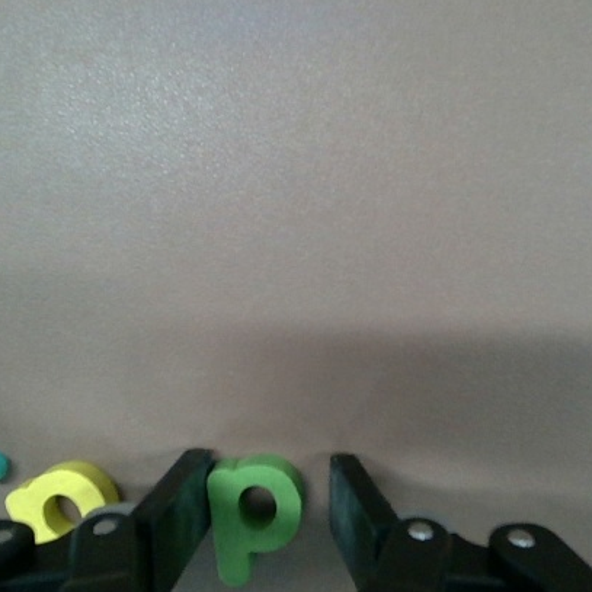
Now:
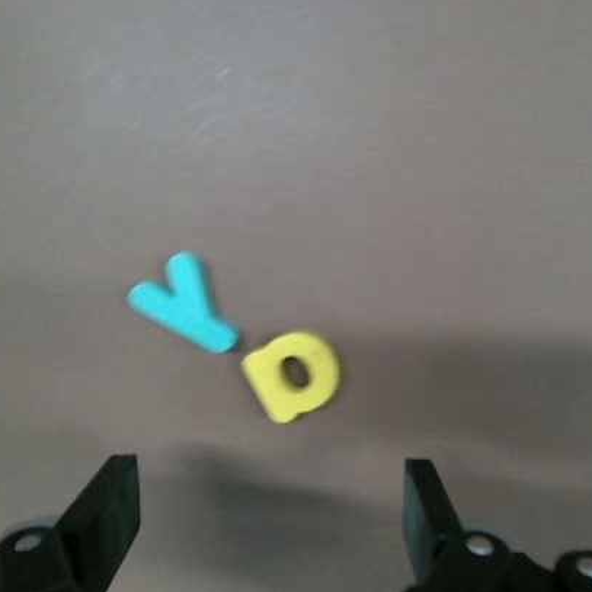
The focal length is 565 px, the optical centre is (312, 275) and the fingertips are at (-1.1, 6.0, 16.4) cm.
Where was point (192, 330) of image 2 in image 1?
out of view
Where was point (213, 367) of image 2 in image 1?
out of view
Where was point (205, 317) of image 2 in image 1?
out of view
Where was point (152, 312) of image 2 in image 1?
out of view
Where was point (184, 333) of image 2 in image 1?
out of view
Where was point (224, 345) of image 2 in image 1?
out of view
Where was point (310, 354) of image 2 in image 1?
[78, 494]
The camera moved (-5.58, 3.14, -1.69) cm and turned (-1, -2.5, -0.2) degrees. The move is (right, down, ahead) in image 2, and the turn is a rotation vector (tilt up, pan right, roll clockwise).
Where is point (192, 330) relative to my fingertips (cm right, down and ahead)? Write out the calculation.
Match in image 1: out of view, so can't triangulate
Depth ≈ 17.3 cm
Right of the camera = (x - centre x) · depth / focal length = (192 - 312) · 17.3 / 565 = -3.7 cm
Down from the camera = (y - centre y) · depth / focal length = (330 - 275) · 17.3 / 565 = 1.7 cm
From the fingertips = (right, down, depth) - fingertips = (-3.7, 1.7, 17.3) - (-1.1, 6.0, 16.4) = (-2.6, -4.3, 0.9) cm
Between the fingers? no
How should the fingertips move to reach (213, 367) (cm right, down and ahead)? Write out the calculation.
Match in image 1: out of view, so can't triangulate
Depth ≈ 18.1 cm
Right of the camera = (x - centre x) · depth / focal length = (213 - 312) · 18.1 / 565 = -3.2 cm
Down from the camera = (y - centre y) · depth / focal length = (367 - 275) · 18.1 / 565 = 2.9 cm
From the fingertips = (right, down, depth) - fingertips = (-3.2, 2.9, 18.1) - (-1.1, 6.0, 16.4) = (-2.1, -3.1, 1.7) cm
Between the fingers? no
